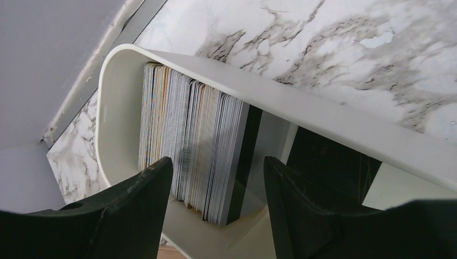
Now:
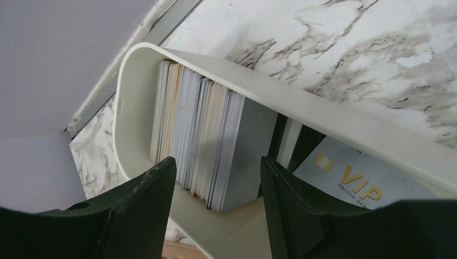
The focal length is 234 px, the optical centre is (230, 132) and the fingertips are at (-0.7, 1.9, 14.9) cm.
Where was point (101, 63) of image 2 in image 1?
[73, 67]
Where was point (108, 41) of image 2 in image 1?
[78, 44]
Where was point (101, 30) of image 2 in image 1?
[69, 32]
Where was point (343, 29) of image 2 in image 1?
[308, 15]
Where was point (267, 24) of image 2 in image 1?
[235, 15]
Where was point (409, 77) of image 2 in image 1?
[373, 58]
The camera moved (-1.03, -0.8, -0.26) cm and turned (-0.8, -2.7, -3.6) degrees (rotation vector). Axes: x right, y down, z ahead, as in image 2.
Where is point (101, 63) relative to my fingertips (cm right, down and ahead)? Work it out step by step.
Same point in image 1: (73, 67)
Lens distortion: small
With the camera's turn undone = (73, 67) rotated by (0.8, 2.7, 3.6) degrees = (92, 56)
Shift in x = 92 − 101 = -9 px, too small to triangulate
Depth ≈ 31.4 cm
Right of the camera ≈ -17.5 cm
Down from the camera ≈ -9.3 cm
Offset = (right, down, depth) − fingertips = (-17.5, -9.3, 31.4) − (-0.7, 1.9, 14.9) = (-16.8, -11.2, 16.5) cm
Would closing now pinch that exact spot? no
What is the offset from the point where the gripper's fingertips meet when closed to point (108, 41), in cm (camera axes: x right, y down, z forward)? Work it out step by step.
Same point in image 1: (78, 44)
Lens distortion: small
With the camera's turn undone = (78, 44) rotated by (0.8, 2.7, 3.6) degrees = (98, 34)
Shift in x = 98 − 108 = -10 px
Pixels from centre = 98 − 230 = -132 px
Depth = (focal length × move right − pixels from centre × move ahead) / shift = (234 × (-1.03) − (-132) × (-0.26)) / (-10) = (-241.02 − 34.32) / (-10) = -275.34 / (-10) = 27.5 cm
Right of the camera ≈ -14.6 cm
Down from the camera ≈ -10.7 cm
Offset = (right, down, depth) − fingertips = (-14.6, -10.7, 27.5) − (-0.7, 1.9, 14.9) = (-13.9, -12.6, 12.6) cm
Would closing now pinch that exact spot? no
